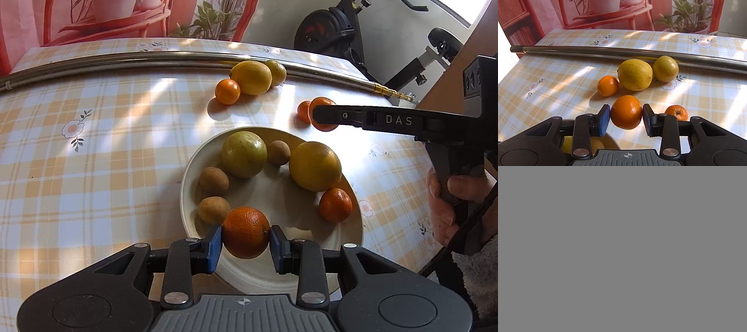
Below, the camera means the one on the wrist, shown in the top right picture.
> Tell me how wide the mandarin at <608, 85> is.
Maybe 39 mm.
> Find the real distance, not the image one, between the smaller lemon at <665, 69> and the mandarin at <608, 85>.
roughly 104 mm
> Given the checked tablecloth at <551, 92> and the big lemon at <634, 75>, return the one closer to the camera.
It's the big lemon.
